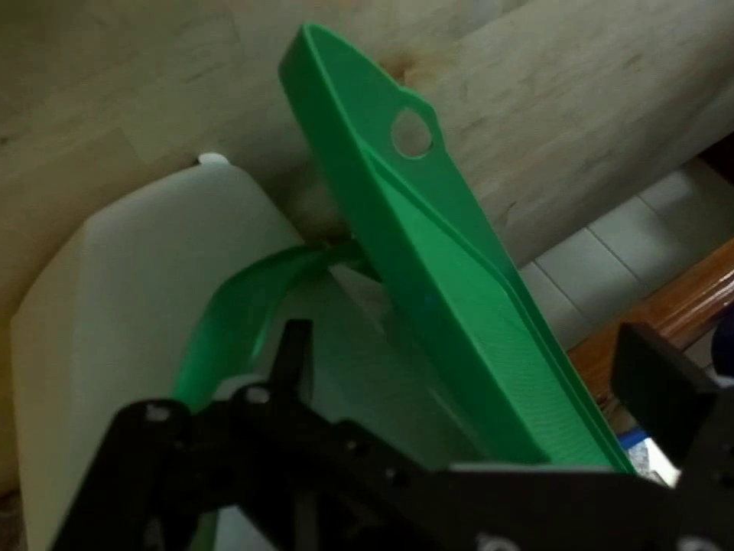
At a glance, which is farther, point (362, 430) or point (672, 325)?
point (672, 325)

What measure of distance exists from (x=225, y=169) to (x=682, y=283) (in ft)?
1.240

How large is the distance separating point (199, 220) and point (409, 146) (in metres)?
0.145

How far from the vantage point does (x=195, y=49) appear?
7.98 inches

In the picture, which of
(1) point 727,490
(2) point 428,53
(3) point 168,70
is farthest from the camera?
(2) point 428,53

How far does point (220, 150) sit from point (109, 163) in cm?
4.7

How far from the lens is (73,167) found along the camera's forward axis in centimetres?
21.0

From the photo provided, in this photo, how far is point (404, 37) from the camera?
0.257 meters

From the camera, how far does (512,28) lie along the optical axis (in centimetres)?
29.6

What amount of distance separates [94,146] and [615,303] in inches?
22.99

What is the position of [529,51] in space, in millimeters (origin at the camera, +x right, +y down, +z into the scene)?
(92, -126, 319)

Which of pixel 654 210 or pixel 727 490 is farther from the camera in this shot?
pixel 654 210

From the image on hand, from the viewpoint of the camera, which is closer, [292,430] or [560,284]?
[292,430]

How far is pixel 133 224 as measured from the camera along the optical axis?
0.221 metres

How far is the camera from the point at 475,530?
7.2cm

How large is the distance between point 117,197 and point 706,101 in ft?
1.757

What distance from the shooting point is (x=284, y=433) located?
99 mm

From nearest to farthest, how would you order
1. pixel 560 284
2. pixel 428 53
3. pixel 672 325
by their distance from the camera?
pixel 428 53
pixel 672 325
pixel 560 284

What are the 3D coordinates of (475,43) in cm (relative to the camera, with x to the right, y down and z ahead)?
(5.5, -11.9, 28.8)

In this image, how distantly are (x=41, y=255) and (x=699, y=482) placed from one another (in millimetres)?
241

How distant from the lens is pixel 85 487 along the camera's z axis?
0.087m

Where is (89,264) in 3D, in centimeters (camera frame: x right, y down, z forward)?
(-10.7, -0.4, 21.5)

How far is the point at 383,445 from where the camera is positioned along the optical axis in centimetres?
9.3
